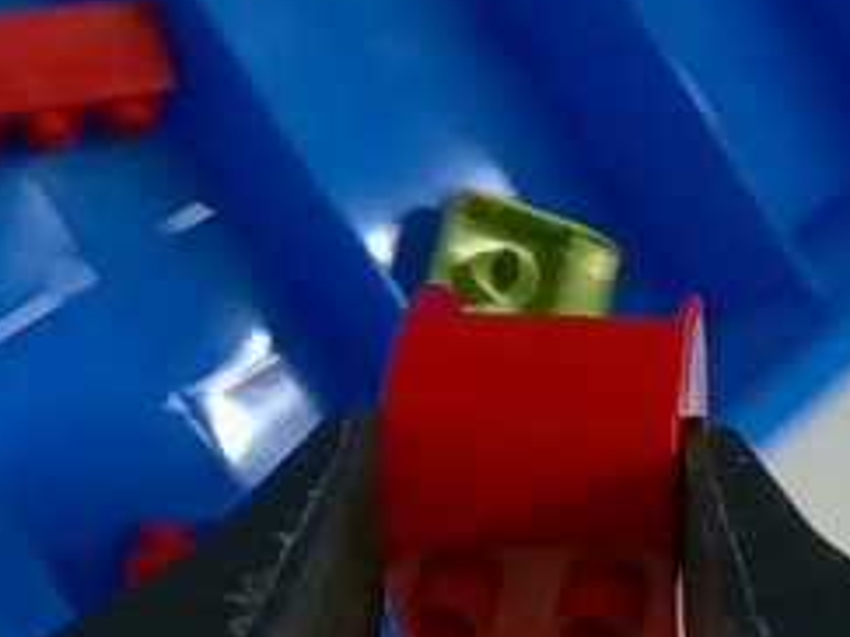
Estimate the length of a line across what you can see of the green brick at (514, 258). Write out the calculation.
True size ≈ 4.2 cm
Endpoints: (440, 239), (612, 285)
Apparent size = √((612 - 440)² + (285 - 239)²) = 178 px
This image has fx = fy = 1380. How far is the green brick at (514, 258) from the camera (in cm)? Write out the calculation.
Depth = focal length × true size / apparent size = 1380 × 4.2 / 178 = 32.6 cm
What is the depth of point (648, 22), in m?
0.299
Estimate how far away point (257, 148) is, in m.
0.274
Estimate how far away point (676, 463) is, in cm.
13.9
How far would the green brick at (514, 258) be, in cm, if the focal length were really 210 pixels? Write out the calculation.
Depth = focal length × true size / apparent size = 210 × 4.2 / 178 = 5.0 cm
